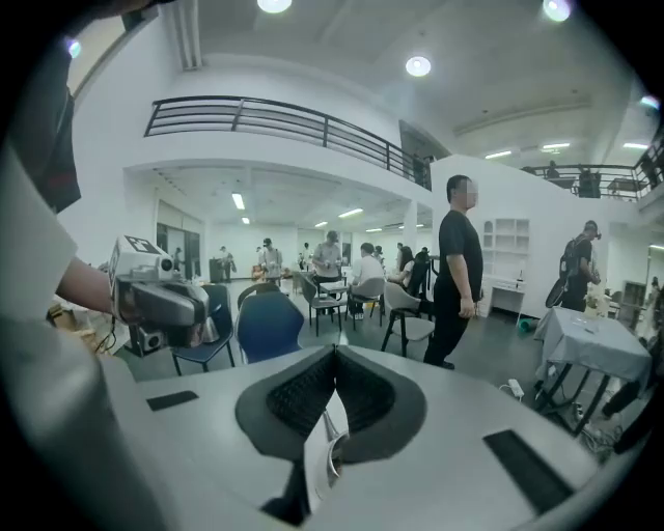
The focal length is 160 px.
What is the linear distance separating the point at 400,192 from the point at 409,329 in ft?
10.306

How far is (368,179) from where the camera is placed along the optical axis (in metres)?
2.835

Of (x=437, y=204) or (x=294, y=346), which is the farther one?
(x=437, y=204)

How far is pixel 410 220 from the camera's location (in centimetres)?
356.1

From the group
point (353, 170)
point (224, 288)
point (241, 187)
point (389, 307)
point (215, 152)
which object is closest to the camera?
point (224, 288)

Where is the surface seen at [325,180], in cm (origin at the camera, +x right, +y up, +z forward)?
(-18.4, 202.3, 327.5)

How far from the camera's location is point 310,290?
1910 mm

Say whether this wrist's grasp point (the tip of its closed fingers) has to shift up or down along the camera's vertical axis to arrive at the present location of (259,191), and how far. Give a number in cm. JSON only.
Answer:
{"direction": "up", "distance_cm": 213.1}

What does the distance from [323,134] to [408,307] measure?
11.322ft

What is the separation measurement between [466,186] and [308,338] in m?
2.358

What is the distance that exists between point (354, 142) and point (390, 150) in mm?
1090

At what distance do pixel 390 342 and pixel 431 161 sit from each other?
17.265ft

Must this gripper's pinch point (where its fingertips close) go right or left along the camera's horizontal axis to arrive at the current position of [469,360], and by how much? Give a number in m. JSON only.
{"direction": "right", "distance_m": 1.745}

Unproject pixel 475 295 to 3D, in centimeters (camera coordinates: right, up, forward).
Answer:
(104.1, -18.3, 91.0)

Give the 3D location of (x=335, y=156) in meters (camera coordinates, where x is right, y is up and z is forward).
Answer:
(0.040, 2.040, 2.444)

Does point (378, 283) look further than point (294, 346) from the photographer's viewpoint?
Yes

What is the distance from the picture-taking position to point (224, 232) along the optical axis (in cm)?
524.5

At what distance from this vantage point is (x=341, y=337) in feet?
6.793

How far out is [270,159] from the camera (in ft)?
6.624

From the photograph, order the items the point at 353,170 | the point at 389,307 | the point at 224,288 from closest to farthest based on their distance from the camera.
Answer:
the point at 224,288 < the point at 389,307 < the point at 353,170

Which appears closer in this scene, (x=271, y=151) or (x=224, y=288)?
(x=224, y=288)

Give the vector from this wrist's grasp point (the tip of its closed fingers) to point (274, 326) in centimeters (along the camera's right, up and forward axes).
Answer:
(-36.4, -30.0, 81.7)

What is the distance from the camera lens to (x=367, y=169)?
9.096 feet

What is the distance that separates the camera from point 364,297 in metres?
2.266

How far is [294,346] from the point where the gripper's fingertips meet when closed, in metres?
1.049

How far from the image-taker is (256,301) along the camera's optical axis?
2.890 ft

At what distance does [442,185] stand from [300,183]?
3.764m
